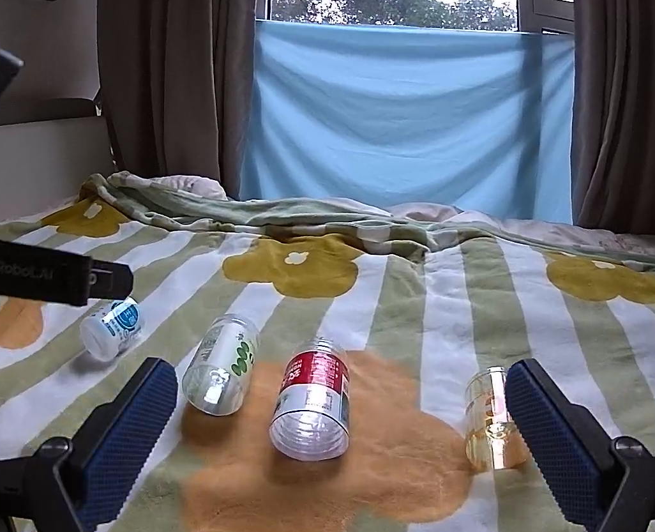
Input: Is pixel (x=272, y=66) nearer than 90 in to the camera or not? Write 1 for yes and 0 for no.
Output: 1
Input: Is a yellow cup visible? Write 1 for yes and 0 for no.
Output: 1
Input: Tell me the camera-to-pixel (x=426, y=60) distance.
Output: approximately 42.1 in
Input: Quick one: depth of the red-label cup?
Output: approximately 12.1 in
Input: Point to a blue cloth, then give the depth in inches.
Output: (x=401, y=117), 45.0 in
